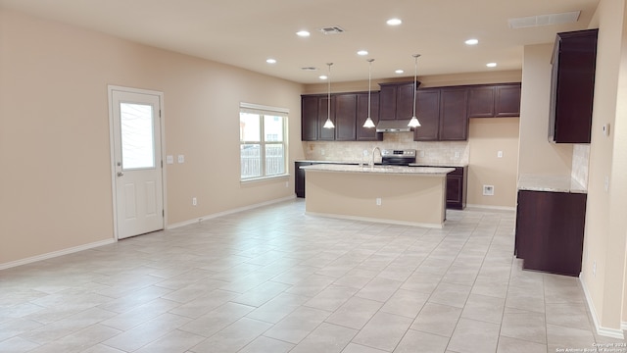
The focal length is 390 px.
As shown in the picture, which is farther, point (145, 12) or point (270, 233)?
point (270, 233)

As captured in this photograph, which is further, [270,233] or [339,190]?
[339,190]

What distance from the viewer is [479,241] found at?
5340mm

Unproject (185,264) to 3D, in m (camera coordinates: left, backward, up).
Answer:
(1.43, -4.34, -0.98)

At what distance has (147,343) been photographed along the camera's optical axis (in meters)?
2.63

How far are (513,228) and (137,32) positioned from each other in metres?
6.10

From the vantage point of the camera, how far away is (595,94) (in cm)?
347

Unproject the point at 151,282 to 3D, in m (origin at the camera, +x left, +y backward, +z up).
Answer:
(1.57, -3.76, -1.03)

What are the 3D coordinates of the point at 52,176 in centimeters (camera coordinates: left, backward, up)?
(306, -456, -1)

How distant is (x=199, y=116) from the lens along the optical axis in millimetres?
6590

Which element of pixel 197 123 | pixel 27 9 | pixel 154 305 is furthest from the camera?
pixel 197 123

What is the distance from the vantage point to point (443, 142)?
8258mm

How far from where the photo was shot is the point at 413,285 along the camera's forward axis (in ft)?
12.2

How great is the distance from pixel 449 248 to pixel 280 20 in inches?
137

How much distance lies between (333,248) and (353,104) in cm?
486

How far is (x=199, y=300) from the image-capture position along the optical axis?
3.34 m

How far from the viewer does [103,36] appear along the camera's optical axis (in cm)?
504

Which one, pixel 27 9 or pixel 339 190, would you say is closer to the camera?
pixel 27 9

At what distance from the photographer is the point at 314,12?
4.12 meters

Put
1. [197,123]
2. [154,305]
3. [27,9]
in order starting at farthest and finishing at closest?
[197,123] → [27,9] → [154,305]

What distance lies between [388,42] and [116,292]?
448 centimetres

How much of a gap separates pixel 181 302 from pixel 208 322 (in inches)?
19.1

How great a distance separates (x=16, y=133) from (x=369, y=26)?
4141 millimetres
